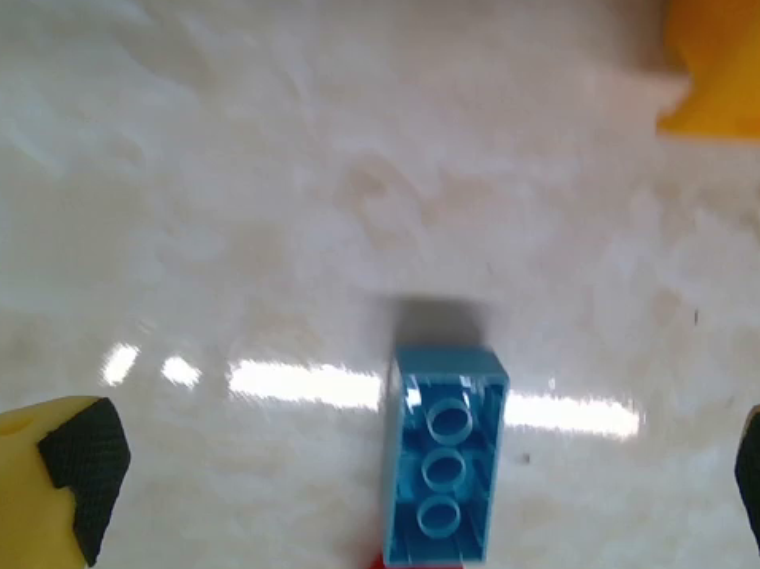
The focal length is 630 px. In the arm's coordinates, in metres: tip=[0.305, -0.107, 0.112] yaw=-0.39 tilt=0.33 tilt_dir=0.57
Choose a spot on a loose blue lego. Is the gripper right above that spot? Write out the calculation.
Loose blue lego: pixel (445, 479)
Spot straight below the gripper: (366, 256)
Offset right in the picture: about 0.020 m
Offset up in the picture: about -0.063 m
Picture right, in the arm's axes = (cos(yaw), sin(yaw)) = (cos(-0.39), sin(-0.39)) = (0.925, -0.380)
Picture up, in the arm's axes = (-sin(yaw), cos(yaw)) = (0.380, 0.925)
Move = offset right * picture right + offset up * picture up = 0.020 * (0.925, -0.380) + (-0.063) * (0.380, 0.925) = (-0.005, -0.066) m
New position = tip + move = (0.305, -0.107) + (-0.005, -0.066) = (0.300, -0.173) m
Length of the move = sqrt((-0.005)^2 + (-0.066)^2) = 0.066 m
Lined up (within 0.02 m)? 0.066 >= 0.02, so no
